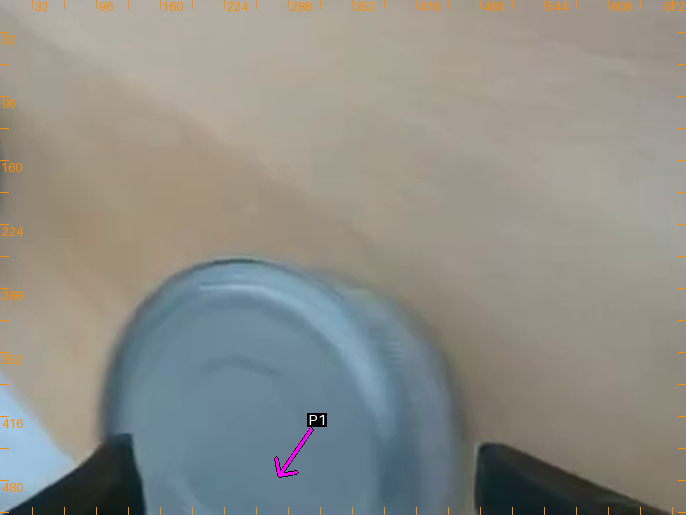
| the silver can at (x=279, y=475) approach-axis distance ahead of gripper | 16 millimetres |
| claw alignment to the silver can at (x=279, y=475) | Left: 6 millimetres, then down: 11 millimetres |
